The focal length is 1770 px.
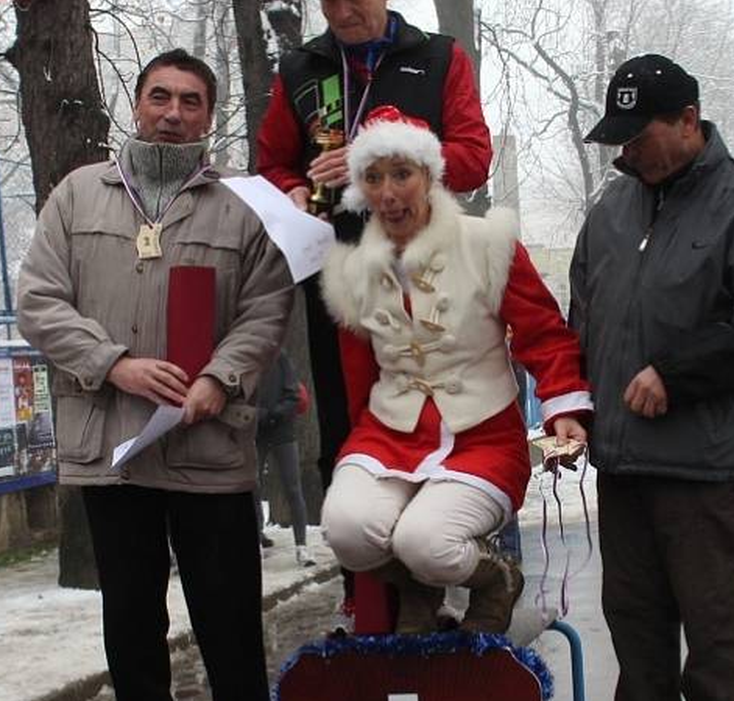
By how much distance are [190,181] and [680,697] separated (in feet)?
6.52

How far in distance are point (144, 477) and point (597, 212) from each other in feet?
4.80

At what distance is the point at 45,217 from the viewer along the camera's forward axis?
199 inches

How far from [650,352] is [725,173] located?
0.53 metres

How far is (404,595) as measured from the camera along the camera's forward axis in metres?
4.73

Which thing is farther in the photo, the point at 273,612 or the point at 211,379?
the point at 273,612

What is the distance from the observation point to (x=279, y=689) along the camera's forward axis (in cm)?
454

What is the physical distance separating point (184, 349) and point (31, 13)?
22.3 feet

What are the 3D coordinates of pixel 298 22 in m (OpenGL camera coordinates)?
(-0.57, 2.71, -14.52)

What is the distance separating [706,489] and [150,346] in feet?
5.12

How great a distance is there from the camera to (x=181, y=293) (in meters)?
4.91

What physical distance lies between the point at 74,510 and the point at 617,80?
7453mm

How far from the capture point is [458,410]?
4.69 meters

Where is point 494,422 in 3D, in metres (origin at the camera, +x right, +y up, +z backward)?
(0.34, -0.19, -4.74)

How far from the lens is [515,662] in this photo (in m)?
4.40

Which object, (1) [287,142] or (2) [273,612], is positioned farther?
(2) [273,612]

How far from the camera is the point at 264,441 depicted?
12890 millimetres

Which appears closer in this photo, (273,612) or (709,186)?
(709,186)

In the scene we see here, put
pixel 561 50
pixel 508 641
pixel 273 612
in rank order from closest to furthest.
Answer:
pixel 508 641 < pixel 273 612 < pixel 561 50

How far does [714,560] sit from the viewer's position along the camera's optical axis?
15.2 ft

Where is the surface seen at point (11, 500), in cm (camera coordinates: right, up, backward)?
(-295, -125, -1467)

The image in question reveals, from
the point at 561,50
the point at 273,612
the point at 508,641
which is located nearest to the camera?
the point at 508,641

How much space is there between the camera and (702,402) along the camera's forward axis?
4632 millimetres
